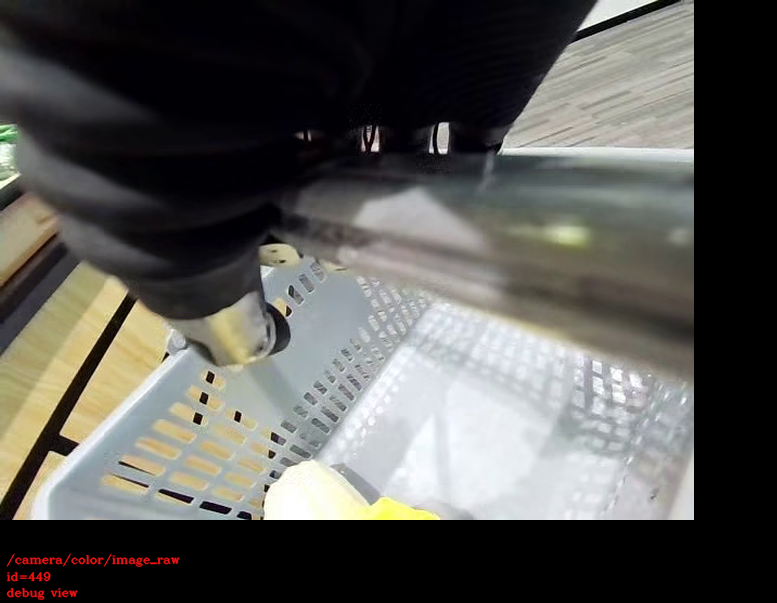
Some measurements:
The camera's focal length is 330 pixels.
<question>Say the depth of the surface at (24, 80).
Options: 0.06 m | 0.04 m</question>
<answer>0.04 m</answer>
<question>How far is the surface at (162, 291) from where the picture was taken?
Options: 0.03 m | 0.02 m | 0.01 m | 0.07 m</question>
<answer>0.07 m</answer>
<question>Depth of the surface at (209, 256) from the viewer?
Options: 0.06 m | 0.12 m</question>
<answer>0.06 m</answer>
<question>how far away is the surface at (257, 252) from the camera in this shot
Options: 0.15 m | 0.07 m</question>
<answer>0.07 m</answer>
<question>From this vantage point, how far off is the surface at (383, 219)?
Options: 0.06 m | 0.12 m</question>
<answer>0.06 m</answer>
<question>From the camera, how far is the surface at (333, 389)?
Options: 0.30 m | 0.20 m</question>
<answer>0.30 m</answer>
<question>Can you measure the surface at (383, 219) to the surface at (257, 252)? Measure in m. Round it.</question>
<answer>0.03 m</answer>
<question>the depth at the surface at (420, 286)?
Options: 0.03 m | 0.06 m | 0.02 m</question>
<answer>0.06 m</answer>
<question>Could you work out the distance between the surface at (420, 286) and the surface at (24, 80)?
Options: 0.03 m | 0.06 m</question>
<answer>0.06 m</answer>
